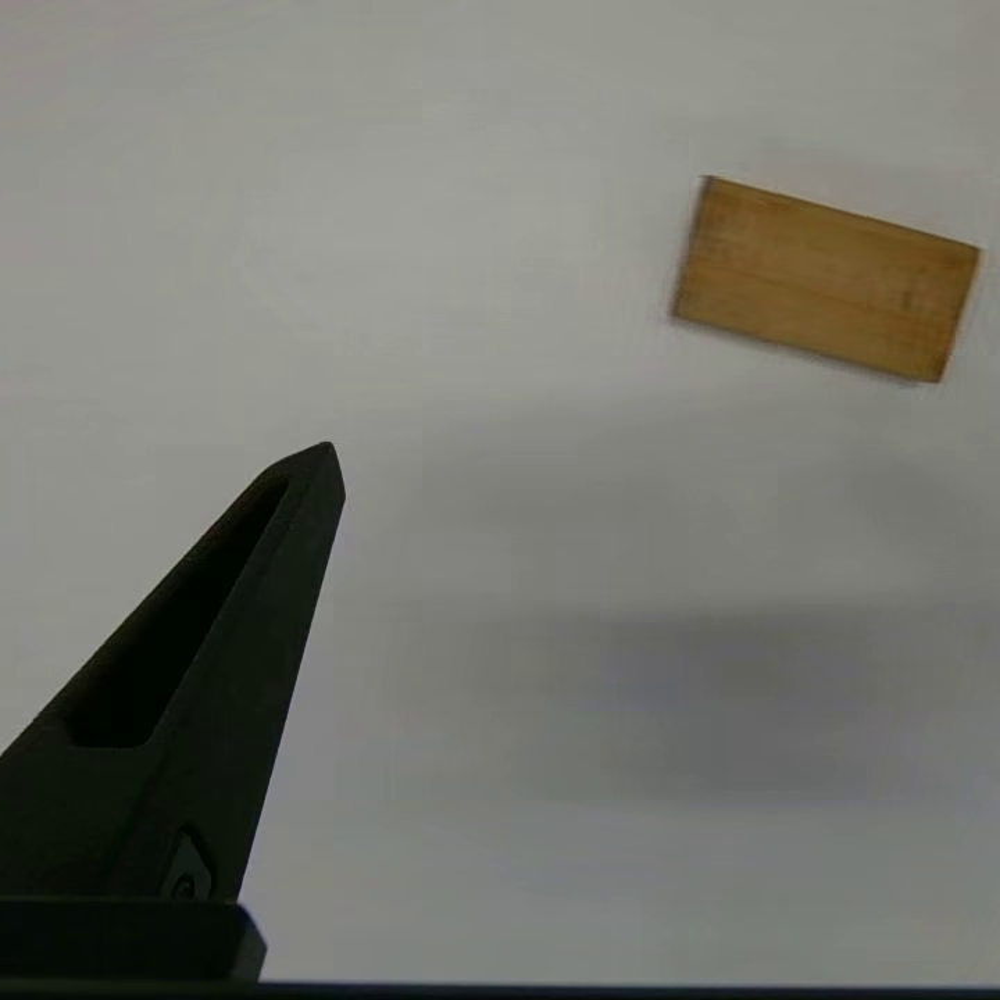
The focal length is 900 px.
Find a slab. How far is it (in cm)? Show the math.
Pixel: (827, 278)
Edge pixels: (686, 245), (961, 318)
Size in the image = sqrt((961 - 686)^2 + (318 - 245)^2) = 285 px
Actual size: about 6.5 cm
Distance from the camera = focal length * actual size / size in the image = 900 * 6.5 / 285 = 20.5 cm
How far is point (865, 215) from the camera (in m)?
0.203
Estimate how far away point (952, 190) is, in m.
0.215
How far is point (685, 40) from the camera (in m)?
0.212
